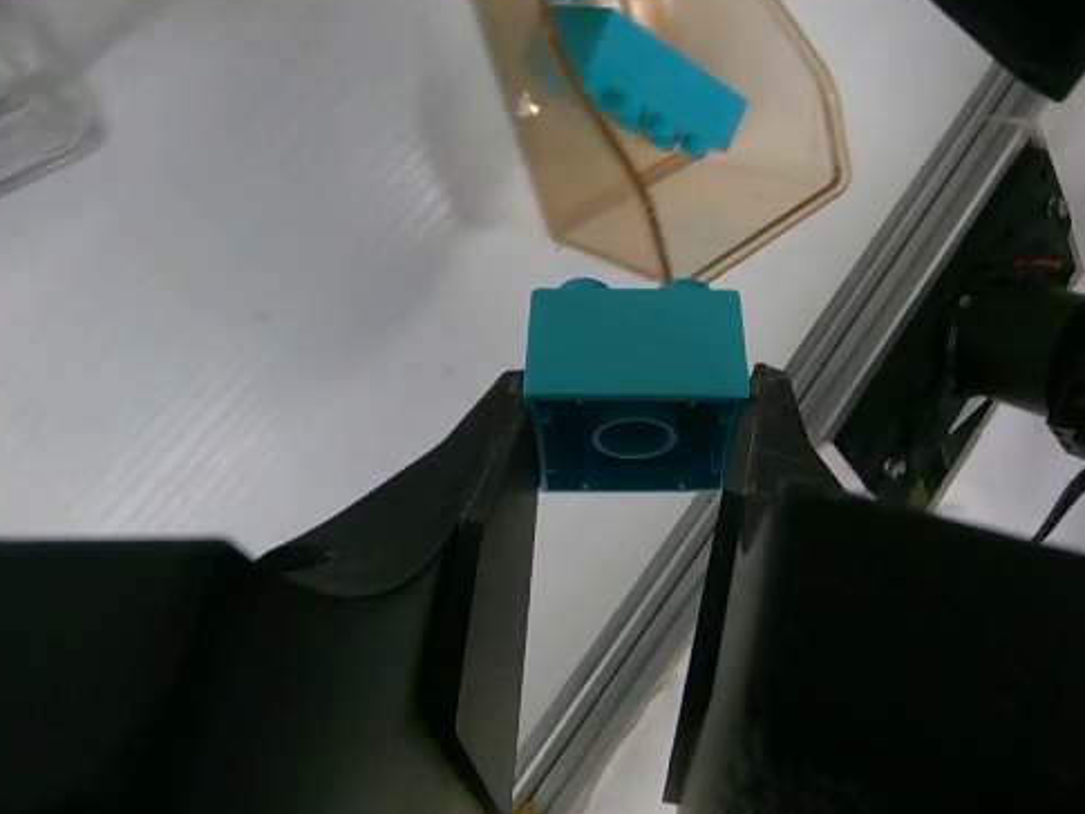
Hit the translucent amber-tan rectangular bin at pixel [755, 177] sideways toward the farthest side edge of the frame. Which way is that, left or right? left
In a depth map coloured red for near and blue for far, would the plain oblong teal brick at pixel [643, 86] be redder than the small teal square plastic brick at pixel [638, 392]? no
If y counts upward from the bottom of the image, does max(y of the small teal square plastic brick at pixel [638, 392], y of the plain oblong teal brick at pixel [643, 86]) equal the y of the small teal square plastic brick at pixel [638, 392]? no
